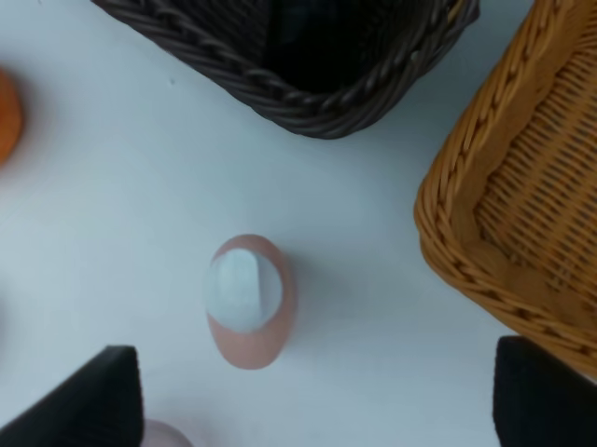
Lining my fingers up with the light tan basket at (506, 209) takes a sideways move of 11.6 centimetres to the right.
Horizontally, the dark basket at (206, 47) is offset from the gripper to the left.
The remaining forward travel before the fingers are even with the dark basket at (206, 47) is 12.5 centimetres.
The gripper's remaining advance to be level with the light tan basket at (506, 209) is 18.8 centimetres.
